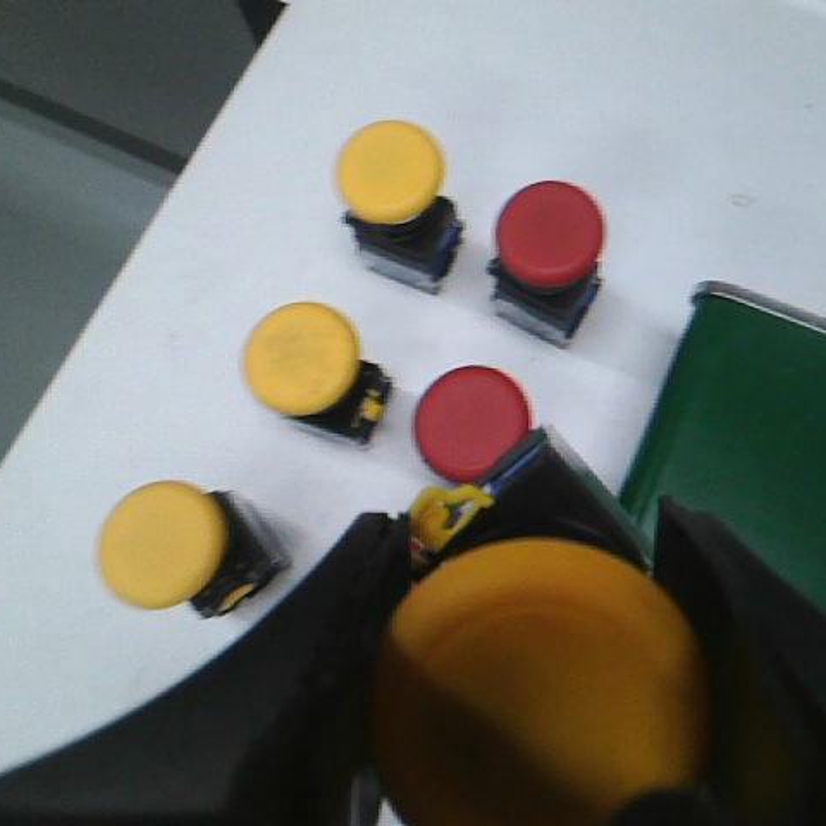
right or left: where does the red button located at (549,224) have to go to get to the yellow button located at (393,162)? left
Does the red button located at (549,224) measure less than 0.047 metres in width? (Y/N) Y
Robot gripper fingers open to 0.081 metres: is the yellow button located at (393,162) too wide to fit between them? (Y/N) N
